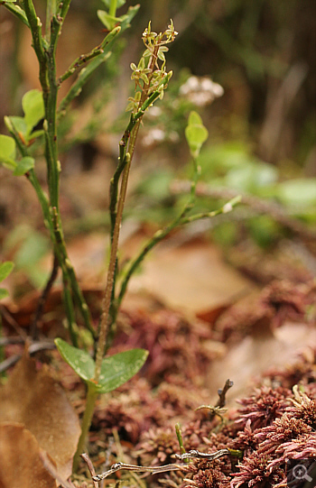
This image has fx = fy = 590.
(1) Can you tell how far the thin twig at column 139, row 469 is from the camera? Give it in cm.
Solution: Around 14.3cm.
(2) Please tell me whether the slender plant stalk at column 85, row 425 or the white flower cluster at column 200, row 90 is farther from the camera.
Solution: The white flower cluster.
(3) Checking: how far is the white flower cluster at column 200, row 90 from the slender plant stalk at column 85, row 425? Give it in cm.
Solution: Around 13.8cm.
(4) How far away from the viewer does the point at column 105, row 406 sit? Give it in cm.
Solution: Around 18.7cm.
